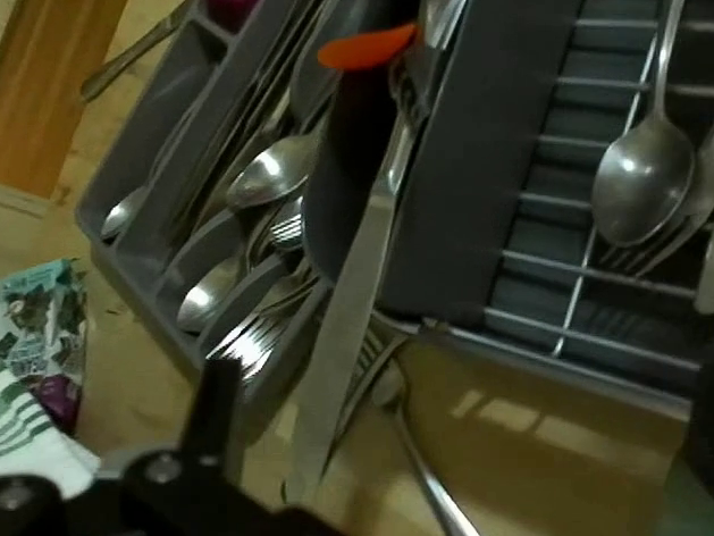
Is pixel <391, 84> nearer the camera than pixel <111, 11> is?
A) Yes B) No
A
Of pixel <564, 259> and pixel <342, 358>, which one is farther from the camera?
A) pixel <342, 358> B) pixel <564, 259>
B
Let me check the distance from pixel <391, 84> to the spoon near <640, 183>.
A) 23.1 cm B) 11.8 cm C) 6.0 cm
B
I'd like the distance from the camera to the spoon near <640, 183>.
A) 19.1 cm B) 37.1 cm
B
